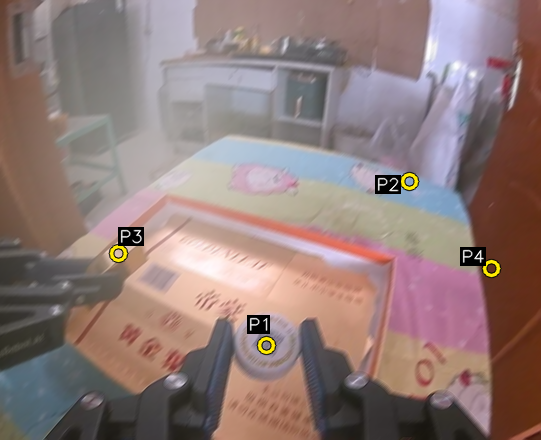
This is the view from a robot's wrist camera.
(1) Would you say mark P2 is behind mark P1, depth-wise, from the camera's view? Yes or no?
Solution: yes
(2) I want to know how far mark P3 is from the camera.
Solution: 169 millimetres
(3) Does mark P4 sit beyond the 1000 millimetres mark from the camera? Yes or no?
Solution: no
